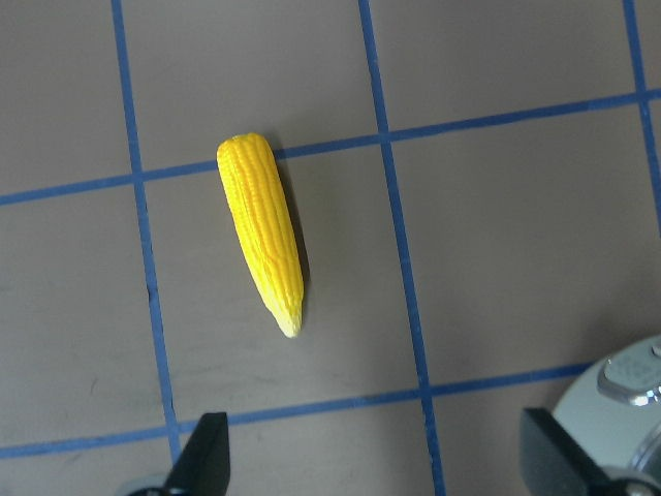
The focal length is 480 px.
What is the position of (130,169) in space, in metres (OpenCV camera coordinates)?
(-0.198, -0.075, 0.463)

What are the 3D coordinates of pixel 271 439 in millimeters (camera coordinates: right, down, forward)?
(-60, 182, 450)

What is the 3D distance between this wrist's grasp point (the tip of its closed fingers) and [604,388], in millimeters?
276

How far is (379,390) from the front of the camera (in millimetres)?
448

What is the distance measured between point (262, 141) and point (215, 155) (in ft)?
0.216

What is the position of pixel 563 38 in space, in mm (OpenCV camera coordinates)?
(216, -197, 451)

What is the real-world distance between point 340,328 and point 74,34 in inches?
15.21

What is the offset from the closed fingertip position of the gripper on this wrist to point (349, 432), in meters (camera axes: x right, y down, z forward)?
(0.002, 0.115, 0.287)

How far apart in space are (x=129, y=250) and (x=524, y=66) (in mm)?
415

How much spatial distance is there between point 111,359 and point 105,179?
174 millimetres

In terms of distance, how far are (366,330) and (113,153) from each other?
29.8cm

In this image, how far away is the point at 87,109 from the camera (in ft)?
1.525

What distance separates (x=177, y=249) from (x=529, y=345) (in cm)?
34.5

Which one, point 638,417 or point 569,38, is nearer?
point 638,417

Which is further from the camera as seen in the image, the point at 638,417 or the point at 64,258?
the point at 64,258

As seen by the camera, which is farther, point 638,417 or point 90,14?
point 90,14

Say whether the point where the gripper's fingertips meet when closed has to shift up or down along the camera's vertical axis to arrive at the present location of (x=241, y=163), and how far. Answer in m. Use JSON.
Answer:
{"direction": "up", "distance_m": 0.130}

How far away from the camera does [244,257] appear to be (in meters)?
0.458

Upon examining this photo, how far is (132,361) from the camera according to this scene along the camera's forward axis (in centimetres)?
45.7

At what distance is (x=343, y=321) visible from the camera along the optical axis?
1.484 ft

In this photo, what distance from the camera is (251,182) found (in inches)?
16.20

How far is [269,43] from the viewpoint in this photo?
46.0cm

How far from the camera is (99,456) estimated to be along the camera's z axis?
455mm

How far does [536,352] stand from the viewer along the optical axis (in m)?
0.443

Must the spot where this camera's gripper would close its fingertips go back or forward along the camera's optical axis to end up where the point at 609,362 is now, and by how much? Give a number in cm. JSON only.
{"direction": "forward", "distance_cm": 21.0}
